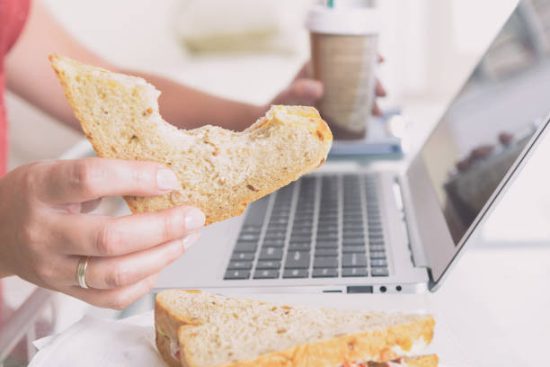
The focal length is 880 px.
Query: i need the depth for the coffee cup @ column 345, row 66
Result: I'd say 90.8 cm.
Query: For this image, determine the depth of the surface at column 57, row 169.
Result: About 60.2 cm.
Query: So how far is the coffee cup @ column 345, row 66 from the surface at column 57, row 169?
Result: Straight line: 39.4 cm.
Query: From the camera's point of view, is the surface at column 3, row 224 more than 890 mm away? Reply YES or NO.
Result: NO
